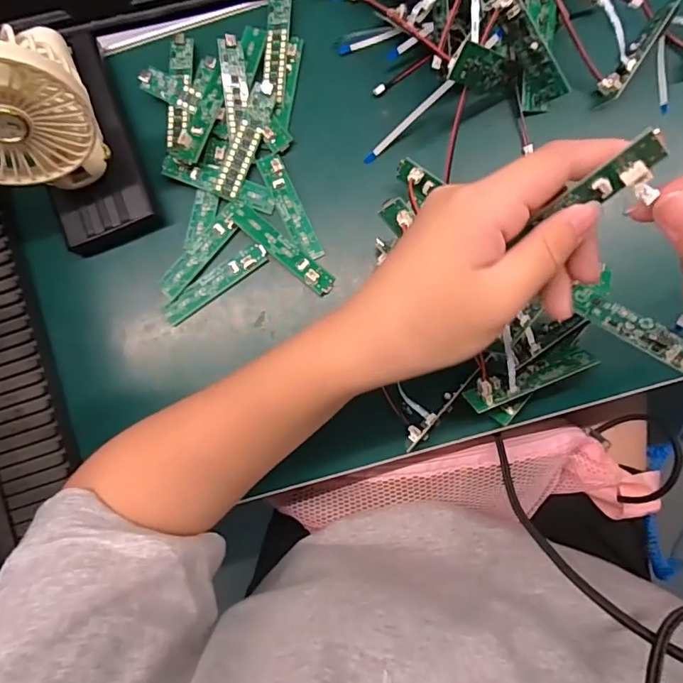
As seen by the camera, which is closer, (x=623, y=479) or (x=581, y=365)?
(x=581, y=365)

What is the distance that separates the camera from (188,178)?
1.159 ft

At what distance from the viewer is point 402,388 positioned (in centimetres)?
33.5

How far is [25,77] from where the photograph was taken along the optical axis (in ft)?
0.85

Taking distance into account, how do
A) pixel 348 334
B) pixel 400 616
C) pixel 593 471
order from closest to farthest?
1. pixel 348 334
2. pixel 400 616
3. pixel 593 471

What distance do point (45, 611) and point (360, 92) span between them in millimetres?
360

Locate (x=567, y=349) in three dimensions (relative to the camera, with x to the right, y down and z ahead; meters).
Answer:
(0.147, 0.005, 0.320)

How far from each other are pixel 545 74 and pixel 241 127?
0.21 meters

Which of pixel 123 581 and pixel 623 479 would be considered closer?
pixel 123 581

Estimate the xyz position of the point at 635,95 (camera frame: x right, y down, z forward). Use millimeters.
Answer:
(200, -167, 335)

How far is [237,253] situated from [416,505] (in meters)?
0.23

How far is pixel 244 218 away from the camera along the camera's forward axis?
0.35 metres

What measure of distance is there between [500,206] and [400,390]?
17.6cm

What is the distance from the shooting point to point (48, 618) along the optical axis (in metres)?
0.20

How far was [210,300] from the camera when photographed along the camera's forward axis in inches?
13.97

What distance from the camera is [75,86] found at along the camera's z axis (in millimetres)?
268

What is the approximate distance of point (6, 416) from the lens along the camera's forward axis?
332 millimetres

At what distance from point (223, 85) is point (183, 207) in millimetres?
91

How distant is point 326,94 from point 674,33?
0.24 m

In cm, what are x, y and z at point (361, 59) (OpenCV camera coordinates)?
(1.5, -20.7, 36.2)

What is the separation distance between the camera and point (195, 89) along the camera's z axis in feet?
1.17

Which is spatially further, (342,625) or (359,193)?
(359,193)

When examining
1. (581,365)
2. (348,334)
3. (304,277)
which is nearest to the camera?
(348,334)
